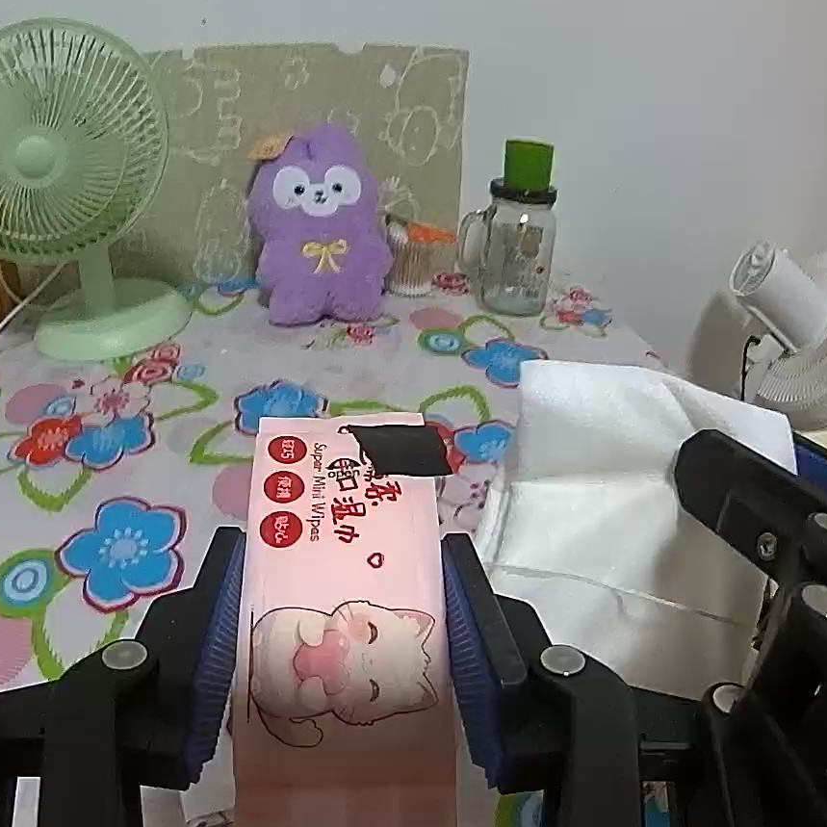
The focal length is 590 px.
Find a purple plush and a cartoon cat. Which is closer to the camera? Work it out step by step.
Purple plush: at (318, 194), depth ≈ 59.0 cm
Cartoon cat: at (360, 659), depth ≈ 10.1 cm
Comparison: 10.1 < 59.0
Closer: cartoon cat
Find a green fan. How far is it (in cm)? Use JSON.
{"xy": [44, 134], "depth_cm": 39.3}
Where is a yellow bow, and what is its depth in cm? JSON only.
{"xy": [318, 250], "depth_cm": 58.4}
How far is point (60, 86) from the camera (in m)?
0.38
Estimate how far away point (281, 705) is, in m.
0.10
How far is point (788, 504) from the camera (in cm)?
8.4
